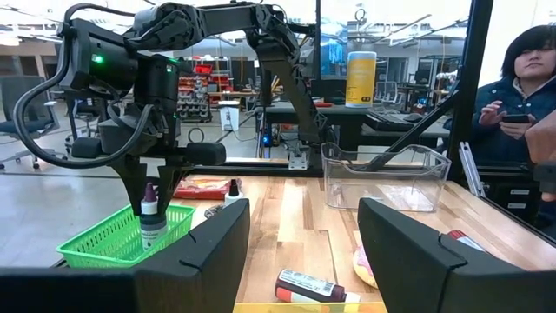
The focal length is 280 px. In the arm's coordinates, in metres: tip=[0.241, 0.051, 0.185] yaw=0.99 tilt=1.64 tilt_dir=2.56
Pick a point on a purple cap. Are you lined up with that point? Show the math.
Purple cap: pixel (150, 194)
Spot straight below the gripper: below the image
Error right in the image ≈ -0.188 m
Error up in the image ≈ 0.247 m
Image right, in the arm's axes = (cos(yaw), sin(yaw)) = (cos(0.99), sin(0.99)) = (0.549, 0.836)
Image up, in the arm's axes = (-sin(yaw), cos(yaw)) = (-0.836, 0.549)
Move = error right · image right + error up · image up = -0.188 · (0.549, 0.836) + 0.247 · (-0.836, 0.549) = (-0.310, -0.022) m
Target = tip + move = (0.241, 0.051) + (-0.310, -0.022) = (-0.069, 0.029) m
Distance to move = √((-0.310)² + (-0.022)²) = 0.311 m
Lined up (within 0.02 m)? 0.311 ≥ 0.02, so no
